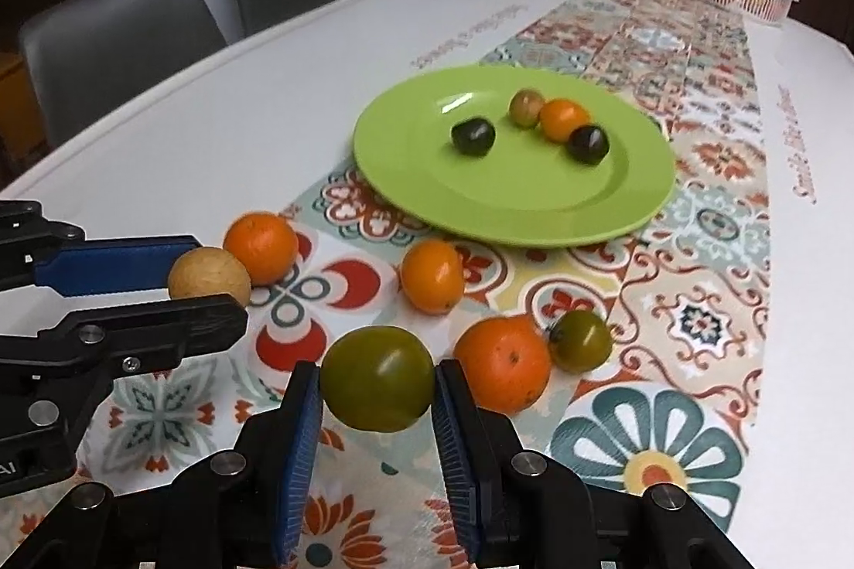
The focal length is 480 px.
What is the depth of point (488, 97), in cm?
35.7
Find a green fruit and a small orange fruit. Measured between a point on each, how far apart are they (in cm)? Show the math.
Green fruit: at (376, 376), depth ≈ 10.5 cm
Small orange fruit: at (500, 352), depth ≈ 16.9 cm
Gap across the image ≈ 4.7 cm
Depth gap = 16.9 − 10.5 = 6.4 cm
Total distance = √(gap across the image² + depth gap²) = √(4.7² + 6.4²) = 7.9 cm
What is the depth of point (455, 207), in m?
0.255
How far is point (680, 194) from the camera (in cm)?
27.1
